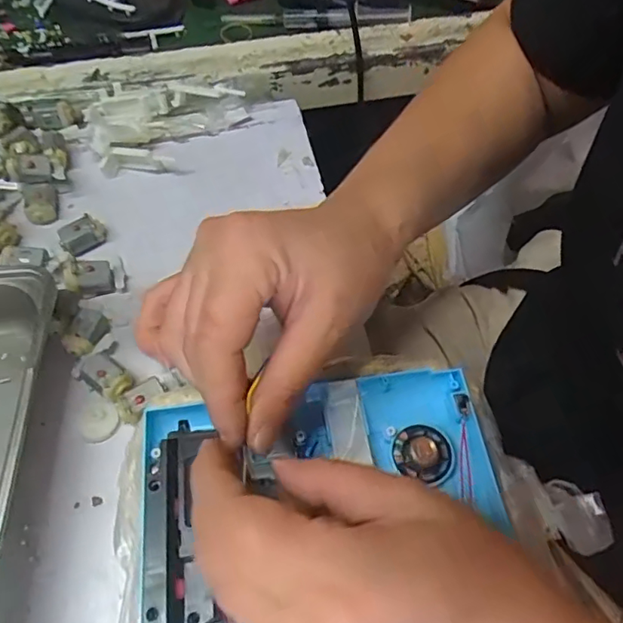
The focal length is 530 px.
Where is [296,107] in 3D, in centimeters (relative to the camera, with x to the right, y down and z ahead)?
(-1.3, -17.0, 44.4)

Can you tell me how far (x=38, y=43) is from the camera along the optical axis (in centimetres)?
46.6

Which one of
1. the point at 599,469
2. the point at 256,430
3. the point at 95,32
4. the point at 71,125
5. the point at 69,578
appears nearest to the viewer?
the point at 256,430

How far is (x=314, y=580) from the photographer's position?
14.4 cm

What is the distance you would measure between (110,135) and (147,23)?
16.2cm

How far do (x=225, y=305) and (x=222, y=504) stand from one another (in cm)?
6.9

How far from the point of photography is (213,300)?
0.20 m

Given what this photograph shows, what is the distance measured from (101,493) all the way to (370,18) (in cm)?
45.1

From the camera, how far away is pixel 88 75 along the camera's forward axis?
1.444 feet

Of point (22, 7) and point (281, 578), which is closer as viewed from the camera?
point (281, 578)

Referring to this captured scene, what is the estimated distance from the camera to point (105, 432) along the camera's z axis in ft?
0.98

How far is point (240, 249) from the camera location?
0.20 metres

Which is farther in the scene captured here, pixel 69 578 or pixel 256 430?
pixel 69 578

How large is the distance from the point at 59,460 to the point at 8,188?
0.700 feet

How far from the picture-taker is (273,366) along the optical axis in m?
0.21

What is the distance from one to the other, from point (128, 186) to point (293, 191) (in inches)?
4.82

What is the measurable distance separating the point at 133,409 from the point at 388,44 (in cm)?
38.0

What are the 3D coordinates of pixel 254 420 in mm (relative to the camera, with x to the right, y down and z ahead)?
(-22, 42, 205)

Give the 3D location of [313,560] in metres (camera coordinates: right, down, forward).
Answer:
(0.001, 0.069, 0.146)

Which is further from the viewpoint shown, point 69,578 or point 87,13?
point 87,13

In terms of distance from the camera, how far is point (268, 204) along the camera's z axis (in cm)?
40.5

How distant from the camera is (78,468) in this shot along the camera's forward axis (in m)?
0.29

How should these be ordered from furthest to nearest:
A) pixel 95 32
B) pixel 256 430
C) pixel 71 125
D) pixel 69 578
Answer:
pixel 95 32 → pixel 71 125 → pixel 69 578 → pixel 256 430
